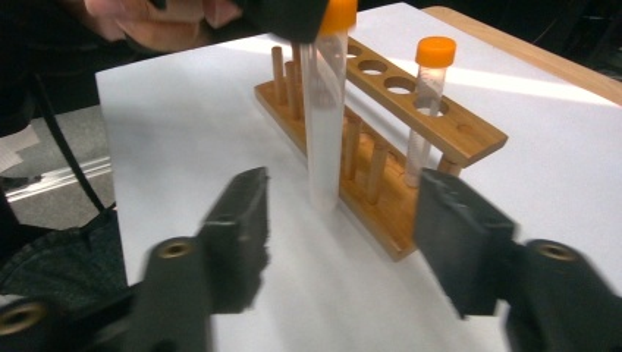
**Looking at the gripper camera image, is the orange cap at 437,47 wider than 4 cm? True or false?**
False.

**The spot occupied by the wooden rack at 376,194 is where the orange cap at 437,47 needs to end up; what move in the camera's left/right, up/down and forward/back directions gets it there? Answer in centimeters. Use signs: + is right and down and forward.**
-2.3, 8.4, 5.6

